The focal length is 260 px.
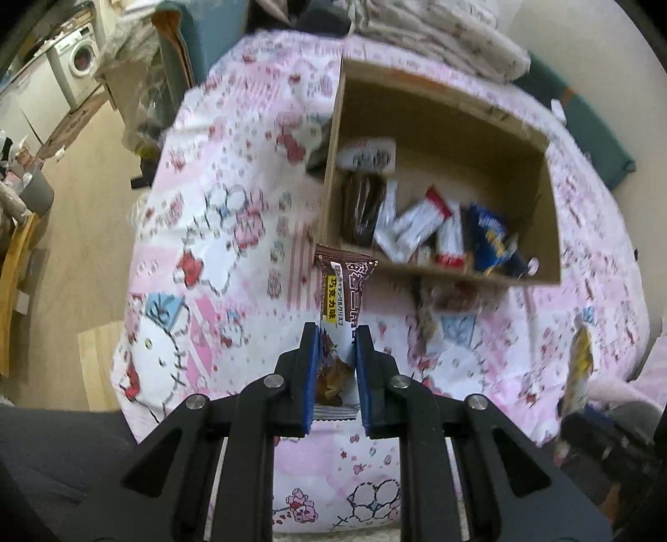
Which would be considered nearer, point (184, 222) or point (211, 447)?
point (211, 447)

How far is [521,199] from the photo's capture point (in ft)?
0.945

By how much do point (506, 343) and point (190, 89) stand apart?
26.17 inches

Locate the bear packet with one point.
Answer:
[579, 367]

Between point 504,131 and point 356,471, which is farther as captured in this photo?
point 504,131

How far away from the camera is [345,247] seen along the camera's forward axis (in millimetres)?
271

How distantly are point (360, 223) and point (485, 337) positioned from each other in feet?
0.681

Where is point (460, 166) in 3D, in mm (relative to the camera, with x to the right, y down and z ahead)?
(181, -145, 320)

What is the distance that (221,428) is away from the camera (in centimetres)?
6.2

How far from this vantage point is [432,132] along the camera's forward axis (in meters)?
0.270

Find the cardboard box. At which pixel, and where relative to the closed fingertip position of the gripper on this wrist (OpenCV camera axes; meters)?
(441, 124), offset (0.127, -0.203, 0.121)

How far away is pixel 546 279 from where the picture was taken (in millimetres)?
238

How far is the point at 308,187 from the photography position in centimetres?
31.0

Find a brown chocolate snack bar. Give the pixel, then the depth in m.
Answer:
(342, 292), 0.115 m

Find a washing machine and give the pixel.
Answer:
(81,62)

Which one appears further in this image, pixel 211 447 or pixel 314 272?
pixel 314 272

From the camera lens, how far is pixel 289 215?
291 millimetres

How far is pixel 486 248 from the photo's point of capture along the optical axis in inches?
10.85

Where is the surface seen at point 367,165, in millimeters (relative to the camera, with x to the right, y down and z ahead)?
(38, -121, 288)

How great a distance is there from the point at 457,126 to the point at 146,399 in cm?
45.4

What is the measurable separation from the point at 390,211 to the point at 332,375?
21.8cm

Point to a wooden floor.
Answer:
(84, 217)
